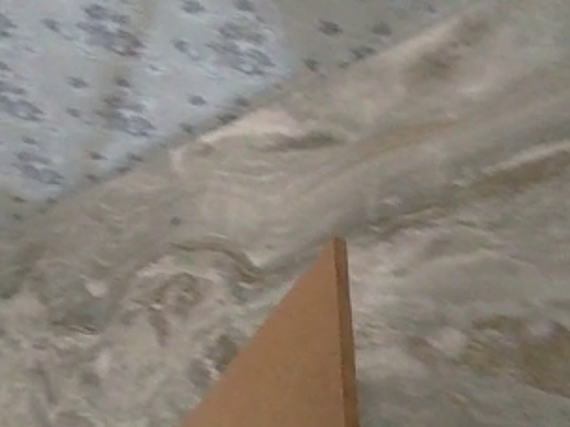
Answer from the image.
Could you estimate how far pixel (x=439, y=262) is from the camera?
Somewhere near 0.351 m.
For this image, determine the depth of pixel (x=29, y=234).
0.647 m.
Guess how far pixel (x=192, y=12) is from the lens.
Maybe 0.464 m.
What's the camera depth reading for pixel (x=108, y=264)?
The depth is 0.536 m.
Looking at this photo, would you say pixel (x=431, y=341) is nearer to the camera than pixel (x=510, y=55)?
yes
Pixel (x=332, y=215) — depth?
About 0.410 m.
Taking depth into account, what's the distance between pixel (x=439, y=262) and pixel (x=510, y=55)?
approx 0.115 m
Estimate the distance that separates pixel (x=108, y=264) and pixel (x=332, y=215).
Looks like 0.204 m.
